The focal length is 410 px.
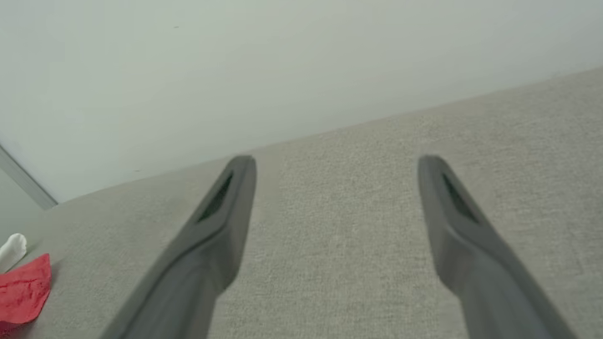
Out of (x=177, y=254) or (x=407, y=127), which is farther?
(x=407, y=127)

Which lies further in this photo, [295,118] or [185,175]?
[295,118]

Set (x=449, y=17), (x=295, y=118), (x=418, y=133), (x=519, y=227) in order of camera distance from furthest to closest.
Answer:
(x=295, y=118) > (x=449, y=17) > (x=418, y=133) > (x=519, y=227)

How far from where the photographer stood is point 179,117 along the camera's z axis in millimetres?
743

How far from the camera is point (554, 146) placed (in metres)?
0.30

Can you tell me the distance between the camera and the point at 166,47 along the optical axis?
25.93 inches

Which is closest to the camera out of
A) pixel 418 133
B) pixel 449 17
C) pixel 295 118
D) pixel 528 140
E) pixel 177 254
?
pixel 177 254

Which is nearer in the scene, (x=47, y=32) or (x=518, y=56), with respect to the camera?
(x=518, y=56)

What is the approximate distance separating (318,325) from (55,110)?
759 mm

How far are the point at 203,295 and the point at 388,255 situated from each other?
22.8cm

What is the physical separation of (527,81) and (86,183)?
891mm

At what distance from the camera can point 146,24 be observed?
0.64m

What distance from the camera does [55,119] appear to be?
82.5 centimetres

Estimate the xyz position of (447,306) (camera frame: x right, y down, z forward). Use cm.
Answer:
(8.6, 8.1, 23.9)

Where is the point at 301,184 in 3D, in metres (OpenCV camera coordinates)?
(0.001, 0.014, 0.411)

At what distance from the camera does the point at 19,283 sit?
450 millimetres

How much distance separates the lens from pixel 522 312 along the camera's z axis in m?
0.06

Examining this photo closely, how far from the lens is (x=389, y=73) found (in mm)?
592

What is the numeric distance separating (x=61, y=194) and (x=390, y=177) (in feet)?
2.91

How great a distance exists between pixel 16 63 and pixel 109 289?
22.83 inches

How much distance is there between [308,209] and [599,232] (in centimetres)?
22.1

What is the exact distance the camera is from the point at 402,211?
317 mm

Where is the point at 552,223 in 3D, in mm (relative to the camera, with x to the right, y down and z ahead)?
(160, 35, 250)
